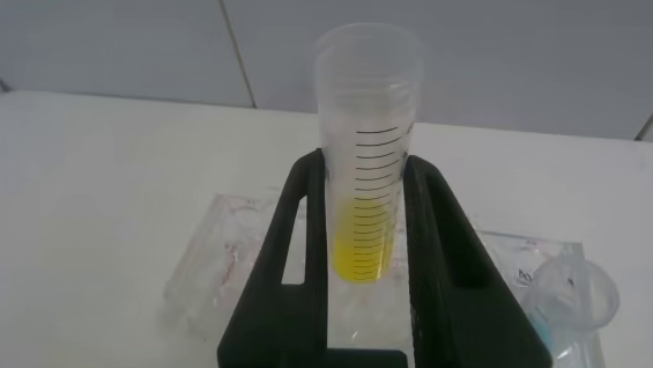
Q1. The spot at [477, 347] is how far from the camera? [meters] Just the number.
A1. 0.066

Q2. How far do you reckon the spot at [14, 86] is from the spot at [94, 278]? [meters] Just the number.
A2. 0.383

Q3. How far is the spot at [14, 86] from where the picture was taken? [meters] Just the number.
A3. 0.528

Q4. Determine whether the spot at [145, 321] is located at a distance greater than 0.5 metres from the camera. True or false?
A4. False

